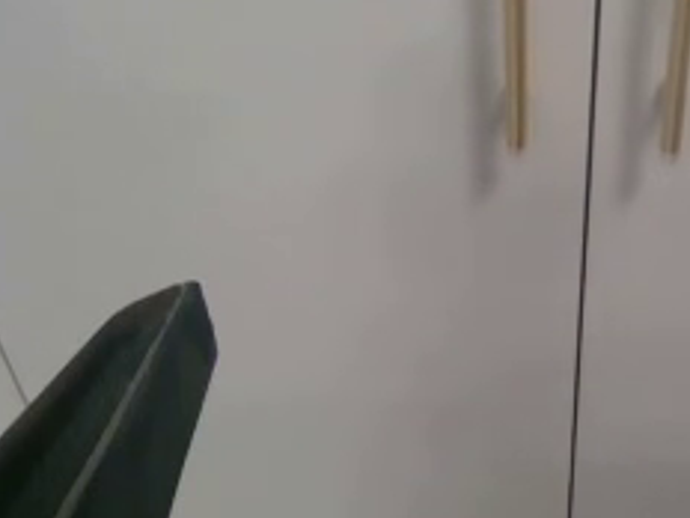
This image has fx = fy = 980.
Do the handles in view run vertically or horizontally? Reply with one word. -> Vertically
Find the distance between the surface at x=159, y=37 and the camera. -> 0.453 m or so.
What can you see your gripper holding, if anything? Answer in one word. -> Nothing
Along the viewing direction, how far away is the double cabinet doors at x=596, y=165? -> About 0.447 m.
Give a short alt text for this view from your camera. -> Pale cabinet doors with gold-coloured handles
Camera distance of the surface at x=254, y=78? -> 0.456 m.
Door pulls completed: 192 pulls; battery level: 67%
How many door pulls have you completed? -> I have completed 192 door pulls.
